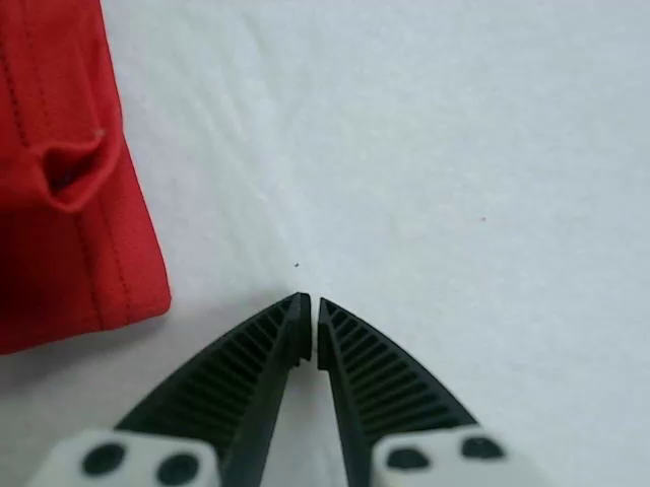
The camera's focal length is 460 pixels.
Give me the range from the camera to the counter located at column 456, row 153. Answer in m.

0.14 m

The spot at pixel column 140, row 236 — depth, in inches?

5 in

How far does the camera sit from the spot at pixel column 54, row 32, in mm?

122 mm

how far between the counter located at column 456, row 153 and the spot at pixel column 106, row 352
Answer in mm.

117 mm

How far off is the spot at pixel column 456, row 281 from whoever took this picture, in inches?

5 in

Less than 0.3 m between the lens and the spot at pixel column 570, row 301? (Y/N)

Y

